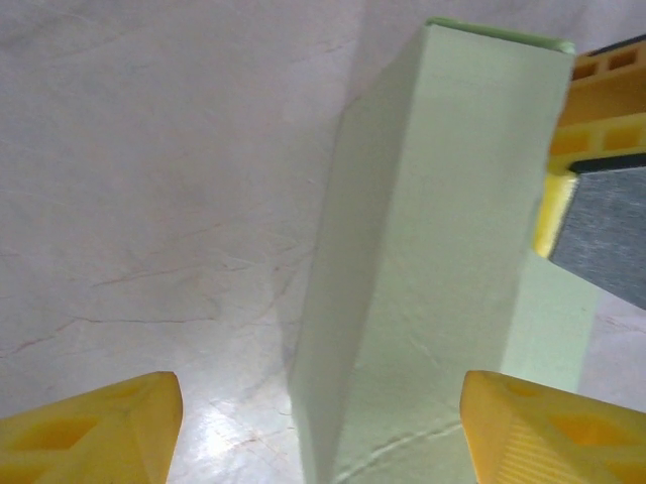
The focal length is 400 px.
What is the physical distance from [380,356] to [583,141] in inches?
3.26

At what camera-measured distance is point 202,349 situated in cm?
19.0

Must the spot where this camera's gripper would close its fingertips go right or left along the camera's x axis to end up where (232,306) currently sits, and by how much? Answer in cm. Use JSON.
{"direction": "left", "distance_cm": 4.2}

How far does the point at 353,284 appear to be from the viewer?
12.4 centimetres

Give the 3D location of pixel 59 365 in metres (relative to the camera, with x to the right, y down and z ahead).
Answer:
(-0.115, 0.054, 0.174)

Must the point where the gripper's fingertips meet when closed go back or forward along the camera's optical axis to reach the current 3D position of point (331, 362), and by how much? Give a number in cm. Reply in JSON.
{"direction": "forward", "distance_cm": 3.8}

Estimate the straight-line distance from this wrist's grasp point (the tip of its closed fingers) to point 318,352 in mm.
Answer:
62

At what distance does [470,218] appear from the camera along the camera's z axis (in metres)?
0.104

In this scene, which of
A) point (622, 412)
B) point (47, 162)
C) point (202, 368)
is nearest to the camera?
point (622, 412)

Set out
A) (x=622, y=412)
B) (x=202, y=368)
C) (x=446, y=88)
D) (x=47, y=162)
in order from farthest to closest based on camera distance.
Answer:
(x=202, y=368) > (x=47, y=162) > (x=446, y=88) > (x=622, y=412)

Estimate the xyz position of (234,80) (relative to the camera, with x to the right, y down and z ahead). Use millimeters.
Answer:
(-38, -75, 181)

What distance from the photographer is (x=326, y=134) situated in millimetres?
195

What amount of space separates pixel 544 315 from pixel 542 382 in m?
0.043

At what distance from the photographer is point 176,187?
0.179 meters

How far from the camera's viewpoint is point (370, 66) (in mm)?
197

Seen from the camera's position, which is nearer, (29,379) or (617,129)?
(617,129)

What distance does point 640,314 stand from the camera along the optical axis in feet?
0.855

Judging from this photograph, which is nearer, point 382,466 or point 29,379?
point 382,466

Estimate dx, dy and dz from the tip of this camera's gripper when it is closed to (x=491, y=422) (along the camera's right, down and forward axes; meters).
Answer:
(0.034, 0.001, -0.013)

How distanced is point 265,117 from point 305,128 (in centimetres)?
1.9

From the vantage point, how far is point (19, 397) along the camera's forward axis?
0.563 feet

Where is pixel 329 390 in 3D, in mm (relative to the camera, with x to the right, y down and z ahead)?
(4, 47, 127)

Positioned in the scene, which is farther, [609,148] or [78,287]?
[78,287]

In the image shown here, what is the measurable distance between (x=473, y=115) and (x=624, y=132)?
4.2 cm

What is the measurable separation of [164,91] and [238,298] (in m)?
0.100

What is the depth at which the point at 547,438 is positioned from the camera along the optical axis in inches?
2.43
